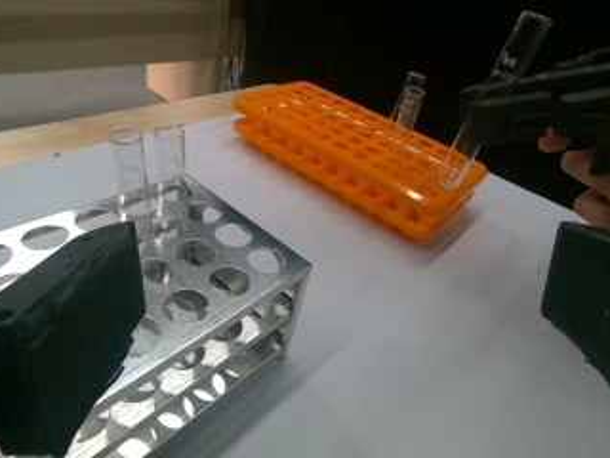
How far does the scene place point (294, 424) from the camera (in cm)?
21.4

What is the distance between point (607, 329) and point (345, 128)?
1.214ft

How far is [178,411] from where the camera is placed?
0.184 meters

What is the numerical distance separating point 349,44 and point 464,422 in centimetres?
123.8

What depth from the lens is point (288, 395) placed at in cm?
22.7

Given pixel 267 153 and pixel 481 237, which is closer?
pixel 481 237

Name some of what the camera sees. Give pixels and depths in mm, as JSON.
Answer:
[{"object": "orange rack", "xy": [353, 151], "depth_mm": 376}, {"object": "tube", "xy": [488, 94], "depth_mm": 218}]

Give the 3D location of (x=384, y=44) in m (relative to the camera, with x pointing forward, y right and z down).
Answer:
(1.194, 0.227, -0.531)

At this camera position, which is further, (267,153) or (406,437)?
(267,153)

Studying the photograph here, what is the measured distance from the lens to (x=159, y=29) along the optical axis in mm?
1570

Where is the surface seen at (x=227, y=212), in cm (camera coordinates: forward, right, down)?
(22.4, -4.2, -0.9)

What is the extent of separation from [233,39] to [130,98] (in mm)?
730

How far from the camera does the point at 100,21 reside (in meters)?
1.399

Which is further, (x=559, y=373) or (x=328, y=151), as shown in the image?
(x=328, y=151)

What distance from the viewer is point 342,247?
341 mm

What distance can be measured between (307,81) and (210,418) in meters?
1.369

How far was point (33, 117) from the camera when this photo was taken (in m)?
1.779

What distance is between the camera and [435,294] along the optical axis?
31.7cm
